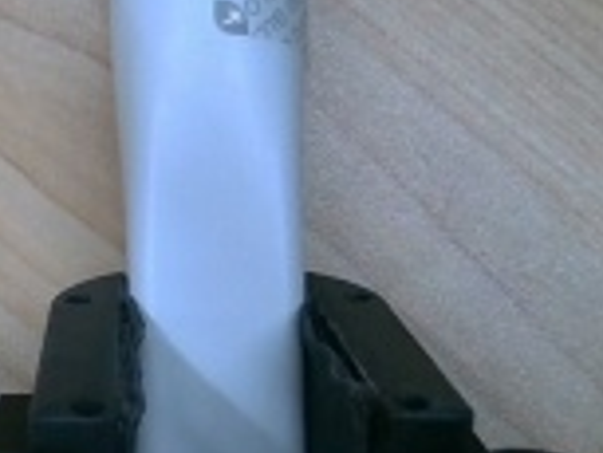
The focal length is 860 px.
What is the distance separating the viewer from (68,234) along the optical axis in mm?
110

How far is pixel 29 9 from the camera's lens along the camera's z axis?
115mm

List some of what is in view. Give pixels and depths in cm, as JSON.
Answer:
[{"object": "white tube", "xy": [210, 206], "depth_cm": 8.0}]

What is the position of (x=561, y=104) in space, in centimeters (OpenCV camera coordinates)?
(3.5, -1.6, 12.7)

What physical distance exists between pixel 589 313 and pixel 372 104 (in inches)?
1.58

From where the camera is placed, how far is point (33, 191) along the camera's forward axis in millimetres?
110

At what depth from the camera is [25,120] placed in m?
0.11

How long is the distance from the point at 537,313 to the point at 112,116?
2.46 inches

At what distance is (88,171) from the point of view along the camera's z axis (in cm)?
11.2

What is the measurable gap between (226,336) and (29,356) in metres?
0.04

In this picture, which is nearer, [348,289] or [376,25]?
[348,289]

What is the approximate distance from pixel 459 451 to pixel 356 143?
5.8 cm

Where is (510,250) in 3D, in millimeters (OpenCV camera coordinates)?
(27, 3, 122)

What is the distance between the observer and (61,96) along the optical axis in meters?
0.11

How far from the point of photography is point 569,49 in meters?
0.13

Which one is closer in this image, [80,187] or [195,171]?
[195,171]

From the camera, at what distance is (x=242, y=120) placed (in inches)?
3.17

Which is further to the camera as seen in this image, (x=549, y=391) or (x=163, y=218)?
(x=549, y=391)
